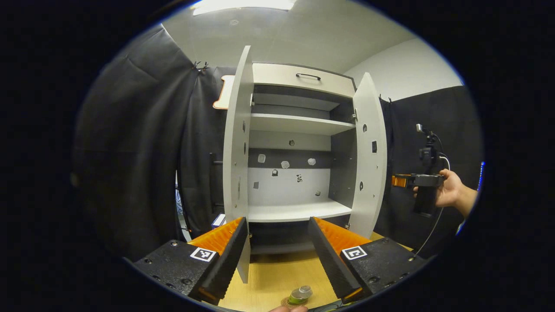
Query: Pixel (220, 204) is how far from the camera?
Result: Looks like 78.9cm.
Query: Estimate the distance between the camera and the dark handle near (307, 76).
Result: 51.3cm.
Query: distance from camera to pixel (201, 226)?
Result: 73.9cm from the camera.
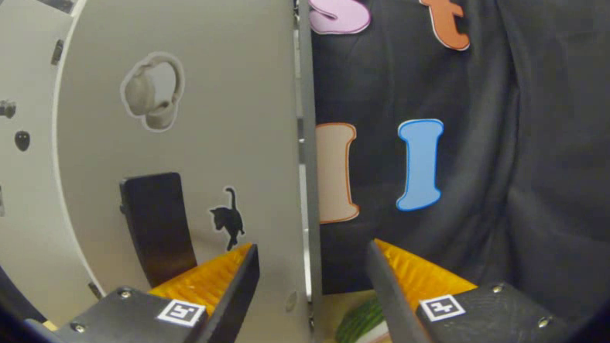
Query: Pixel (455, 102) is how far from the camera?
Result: Looks like 67.1cm.
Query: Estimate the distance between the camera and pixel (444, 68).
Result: 64.3cm.
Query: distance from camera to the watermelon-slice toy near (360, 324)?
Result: 51.0cm from the camera.
